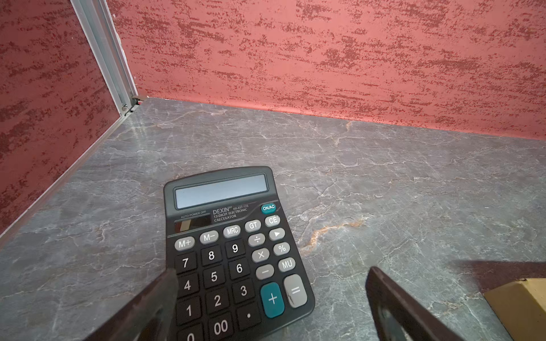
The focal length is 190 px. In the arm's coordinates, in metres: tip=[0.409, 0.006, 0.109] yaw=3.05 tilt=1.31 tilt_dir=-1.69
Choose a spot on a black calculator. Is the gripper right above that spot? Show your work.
Black calculator: pixel (233, 251)
Going straight down, the gripper lands at: (257, 324)
Error right in the picture ≈ -0.025 m
Error up in the picture ≈ 0.050 m
Picture right, in the arm's axes = (cos(yaw), sin(yaw)) = (cos(3.05), sin(3.05)) = (-0.996, 0.091)
Picture up, in the arm's axes = (-sin(yaw), cos(yaw)) = (-0.091, -0.996)
Move = error right · picture right + error up · picture up = -0.025 · (-0.996, 0.091) + 0.050 · (-0.091, -0.996) = (0.020, -0.052) m
Target = tip + move = (0.409, 0.006) + (0.020, -0.052) = (0.429, -0.046) m
Distance to move = √(0.020² + (-0.052)²) = 0.056 m
Lined up (within 0.02 m)? 0.056 ≥ 0.02, so no
